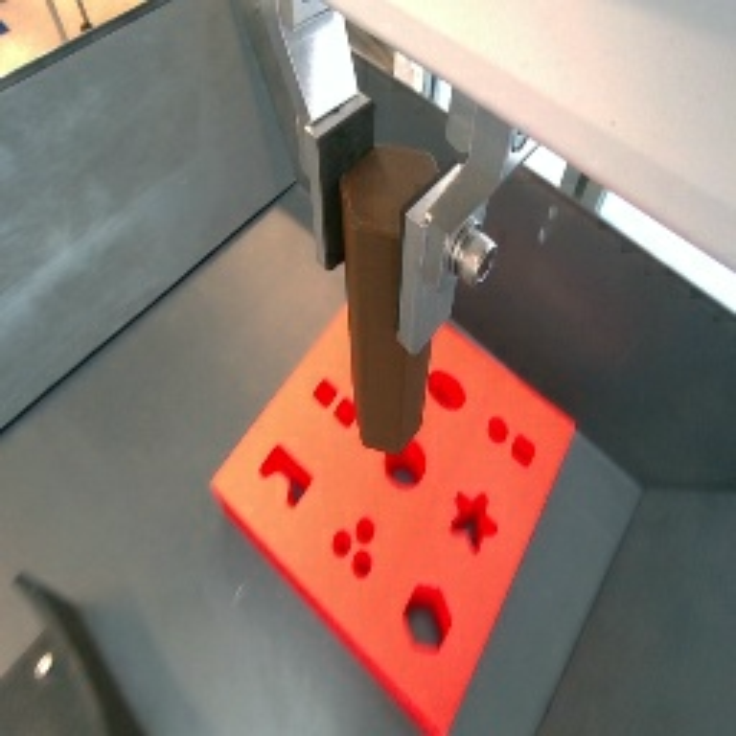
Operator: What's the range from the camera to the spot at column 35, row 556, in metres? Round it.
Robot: 0.40
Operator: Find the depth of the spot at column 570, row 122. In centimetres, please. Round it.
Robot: 7
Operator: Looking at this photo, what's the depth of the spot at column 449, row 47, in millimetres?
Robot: 78
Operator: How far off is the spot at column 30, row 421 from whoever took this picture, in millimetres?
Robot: 453
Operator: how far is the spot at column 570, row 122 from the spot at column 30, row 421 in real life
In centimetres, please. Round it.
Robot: 54
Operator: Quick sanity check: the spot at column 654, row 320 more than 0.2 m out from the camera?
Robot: yes
